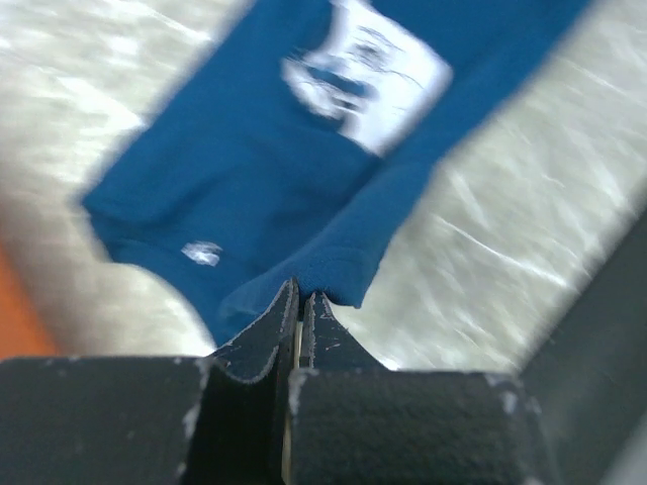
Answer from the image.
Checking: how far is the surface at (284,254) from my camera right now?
37.6 cm

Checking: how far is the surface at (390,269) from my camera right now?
37.9 cm

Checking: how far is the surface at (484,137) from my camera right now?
38.9 cm

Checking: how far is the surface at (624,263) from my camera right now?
37.0 cm

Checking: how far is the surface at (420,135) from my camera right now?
38.3 cm

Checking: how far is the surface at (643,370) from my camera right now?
35.7 cm

